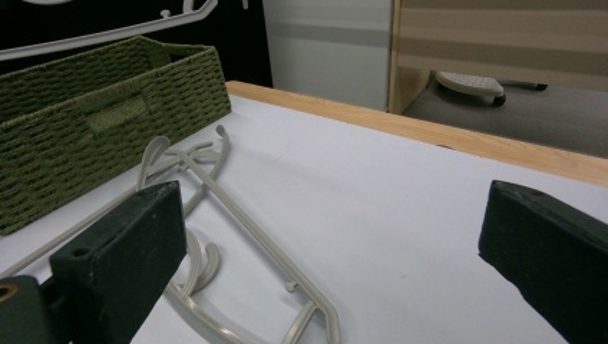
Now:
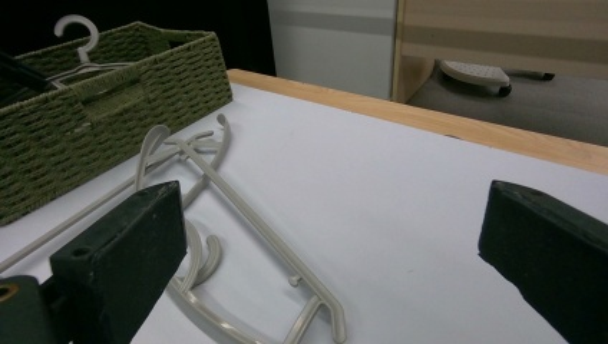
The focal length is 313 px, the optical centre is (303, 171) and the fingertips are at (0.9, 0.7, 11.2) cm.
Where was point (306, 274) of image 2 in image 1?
[302, 280]
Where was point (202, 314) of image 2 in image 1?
[201, 319]
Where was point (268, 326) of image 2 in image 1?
[265, 330]
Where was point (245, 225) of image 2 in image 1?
[243, 233]
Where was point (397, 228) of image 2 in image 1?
[391, 235]
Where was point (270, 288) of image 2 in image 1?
[267, 294]
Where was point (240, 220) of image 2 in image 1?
[238, 228]
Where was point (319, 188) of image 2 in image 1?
[315, 197]
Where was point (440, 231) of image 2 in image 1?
[434, 238]
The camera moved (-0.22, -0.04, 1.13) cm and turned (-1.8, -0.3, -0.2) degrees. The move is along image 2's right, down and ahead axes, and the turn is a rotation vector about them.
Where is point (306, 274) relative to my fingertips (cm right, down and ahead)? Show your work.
In image 1: (302, 280)
Lens distortion: small
Without the rotation = (302, 280) rotated by (1.8, 0.3, 0.2) degrees = (303, 269)
Shift in y = 269 − 274 = -5 px, too small to triangulate
Depth ≈ 27.2 cm
Right of the camera = (x − centre x) × depth / focal length = (306 − 303) × 27.2 / 313 = 0.3 cm
Down from the camera = (y − centre y) × depth / focal length = (274 − 171) × 27.2 / 313 = 9.0 cm
Offset = (right, down, depth) − fingertips = (0.3, 9.0, 27.2) − (0.9, 0.7, 11.2) = (-0.6, 8.3, 16.0) cm
Between the fingers? no
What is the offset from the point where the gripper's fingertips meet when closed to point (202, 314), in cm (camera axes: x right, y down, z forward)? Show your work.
In image 1: (201, 319)
Lens distortion: small
Without the rotation = (201, 319) rotated by (1.8, 0.3, 0.2) degrees = (204, 307)
Shift in y = 307 − 314 = -7 px, too small to triangulate
Depth ≈ 25.7 cm
Right of the camera = (x − centre x) × depth / focal length = (202 − 303) × 25.7 / 313 = -8.3 cm
Down from the camera = (y − centre y) × depth / focal length = (314 − 171) × 25.7 / 313 = 11.7 cm
Offset = (right, down, depth) − fingertips = (-8.3, 11.7, 25.7) − (0.9, 0.7, 11.2) = (-9.2, 11.0, 14.5) cm
Between the fingers? no
